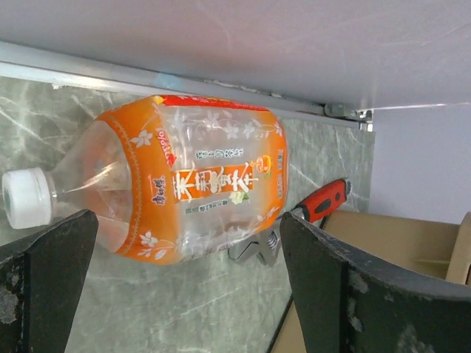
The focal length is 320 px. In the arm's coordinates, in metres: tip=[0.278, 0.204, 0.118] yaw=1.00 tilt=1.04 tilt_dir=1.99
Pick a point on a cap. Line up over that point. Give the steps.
Cap: at (25, 185)
Spot straight below the gripper: (147, 207)
Gap right in the image ≈ -0.054 m
Gap up in the image ≈ 0.014 m
Image right, in the arm's axes = (cos(yaw), sin(yaw)) = (cos(1.00), sin(1.00)) = (0.540, 0.841)
Image up, in the arm's axes = (-sin(yaw), cos(yaw)) = (-0.841, 0.540)
Move = gap right × image right + gap up × image up = -0.054 × (0.540, 0.841) + 0.014 × (-0.841, 0.540) = (-0.041, -0.038) m
Goal = tip + move = (0.278, 0.204) + (-0.041, -0.038) = (0.237, 0.166) m
Length of the move = √((-0.041)² + (-0.038)²) = 0.056 m
Already lined up (within 0.02 m)? 0.056 ≥ 0.02, so no
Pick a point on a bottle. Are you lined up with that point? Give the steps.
Bottle: at (174, 166)
Spot straight below the gripper: (147, 207)
Gap right in the image ≈ 0.016 m
Gap up in the image ≈ 0.022 m
Image right, in the arm's axes = (cos(yaw), sin(yaw)) = (cos(1.00), sin(1.00)) = (0.540, 0.841)
Image up, in the arm's axes = (-sin(yaw), cos(yaw)) = (-0.841, 0.540)
Move = gap right × image right + gap up × image up = 0.016 × (0.540, 0.841) + 0.022 × (-0.841, 0.540) = (-0.010, 0.025) m
Goal = tip + move = (0.278, 0.204) + (-0.010, 0.025) = (0.268, 0.229) m
Length of the move = √((-0.010)² + 0.025²) = 0.027 m
Lined up (within 0.02 m)? 0.027 ≥ 0.02, so no
